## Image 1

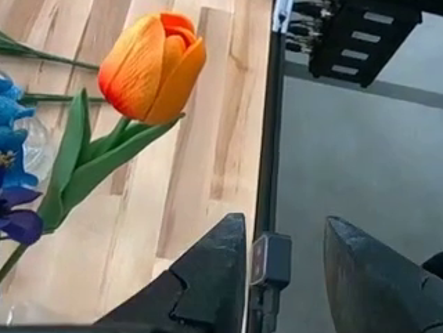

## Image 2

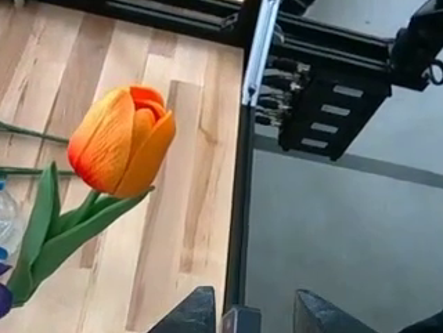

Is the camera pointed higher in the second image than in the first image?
Yes
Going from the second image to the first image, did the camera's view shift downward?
Yes
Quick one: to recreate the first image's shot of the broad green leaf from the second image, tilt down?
Yes
